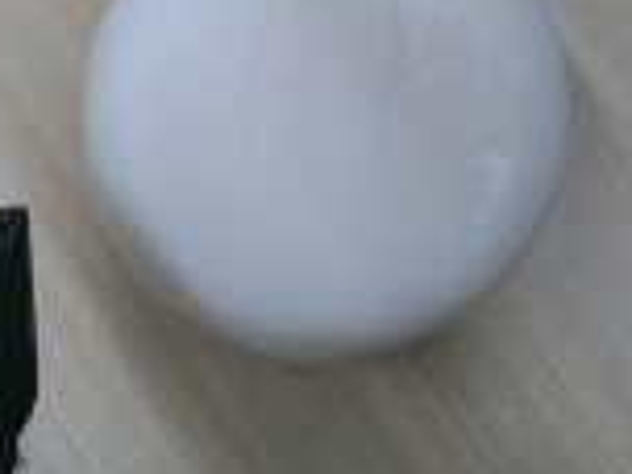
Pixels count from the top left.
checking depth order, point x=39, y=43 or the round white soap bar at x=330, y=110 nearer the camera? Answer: The round white soap bar at x=330, y=110 is nearer the lens.
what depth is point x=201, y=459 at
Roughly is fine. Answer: Roughly 146 mm.
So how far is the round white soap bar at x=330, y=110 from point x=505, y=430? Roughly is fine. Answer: About 66 mm.
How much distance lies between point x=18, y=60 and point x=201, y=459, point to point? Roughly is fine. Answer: Approximately 72 mm.
